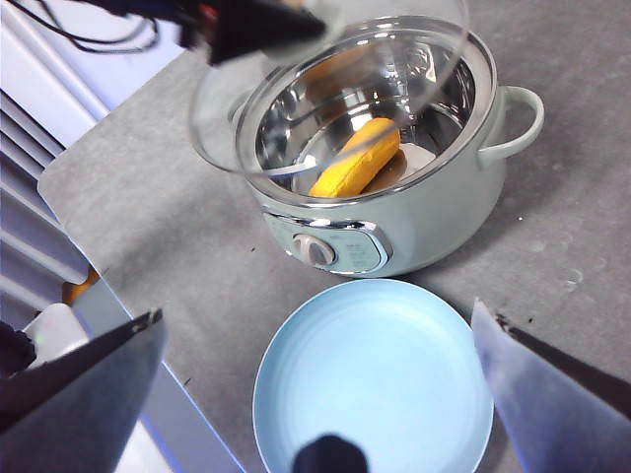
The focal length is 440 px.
If you want to line up with the corn at (357, 159), is it a left or a right move? Return JSON.

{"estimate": "right"}

How far is the corn at (357, 159) in front of your fingers, counting only the gripper's forward direction, in centimetres? No need to be exact. Return JSON.

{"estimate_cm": 31}

